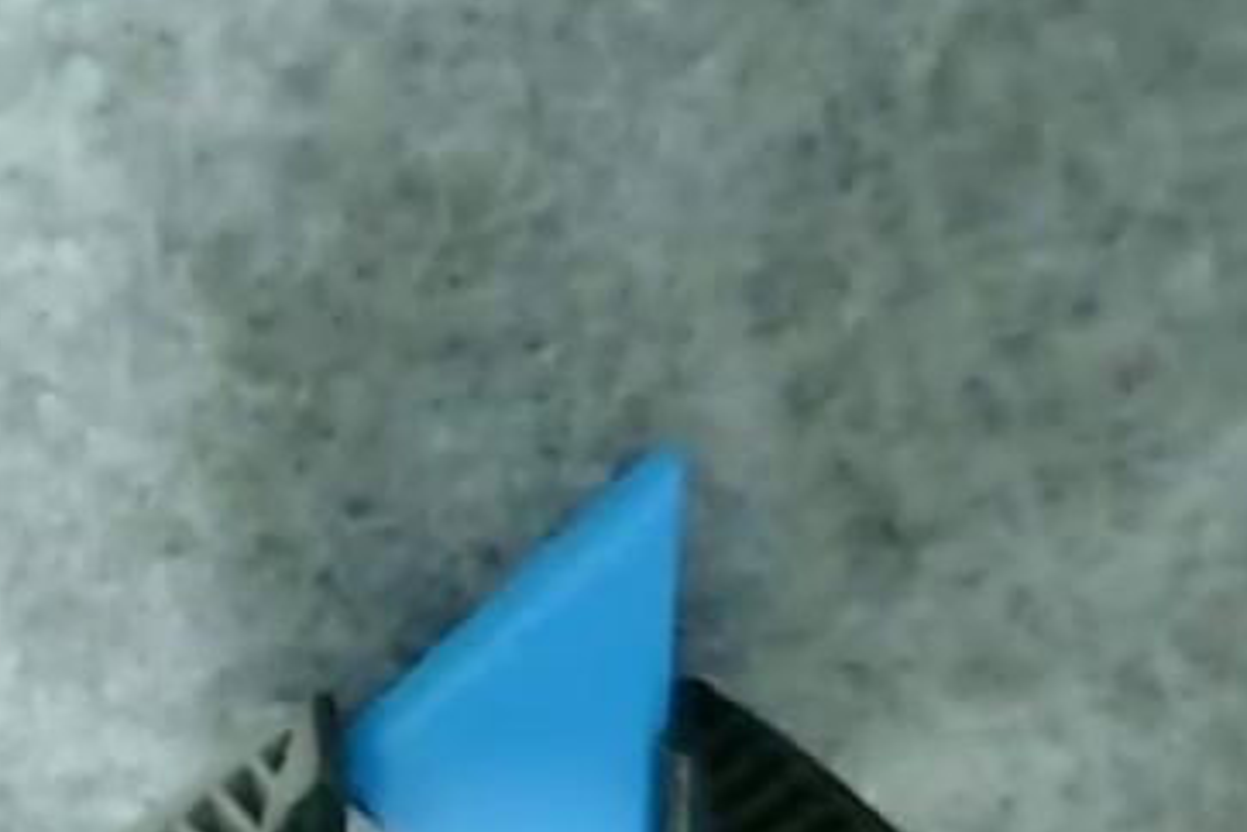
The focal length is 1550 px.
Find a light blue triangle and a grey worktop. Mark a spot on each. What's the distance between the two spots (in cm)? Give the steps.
Light blue triangle: pixel (558, 747), depth ~ 11.7 cm
Grey worktop: pixel (997, 125), depth ~ 11.2 cm
Offset in the image plane ~ 5.5 cm
Depth offset = 11.7 - 11.2 = 0.5 cm
Straight-line distance = sqrt(offset in the image plane**2 + depth offset**2) = sqrt(5.5**2 + 0.5**2) = 5.5 cm
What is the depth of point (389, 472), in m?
0.121
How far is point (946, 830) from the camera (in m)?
0.131
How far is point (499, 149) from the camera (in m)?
0.113
